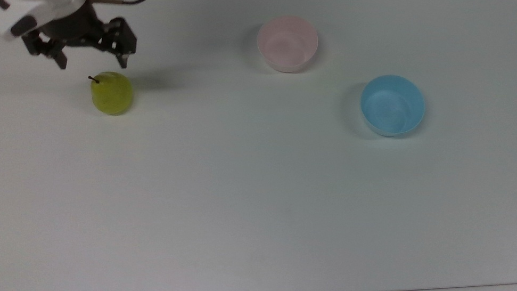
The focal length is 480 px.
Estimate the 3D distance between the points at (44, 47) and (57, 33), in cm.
10.4
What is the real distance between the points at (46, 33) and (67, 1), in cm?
8.0
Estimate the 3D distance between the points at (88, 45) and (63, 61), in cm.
9.1
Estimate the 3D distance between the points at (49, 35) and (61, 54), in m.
0.11
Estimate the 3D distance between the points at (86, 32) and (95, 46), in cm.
4.7
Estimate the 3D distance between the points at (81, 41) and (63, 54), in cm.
9.9
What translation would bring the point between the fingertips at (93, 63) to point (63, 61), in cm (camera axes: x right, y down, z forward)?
-4.1, -0.2, -1.4
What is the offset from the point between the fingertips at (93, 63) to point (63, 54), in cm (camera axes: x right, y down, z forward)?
-4.2, -1.2, -1.4
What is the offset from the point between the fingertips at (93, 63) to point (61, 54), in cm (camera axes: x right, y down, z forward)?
-4.2, -1.3, -2.0
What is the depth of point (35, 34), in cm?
67.5
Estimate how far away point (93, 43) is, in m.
0.68
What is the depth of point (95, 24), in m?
0.66
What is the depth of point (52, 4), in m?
0.57
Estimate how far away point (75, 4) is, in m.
0.59
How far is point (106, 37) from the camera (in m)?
0.71
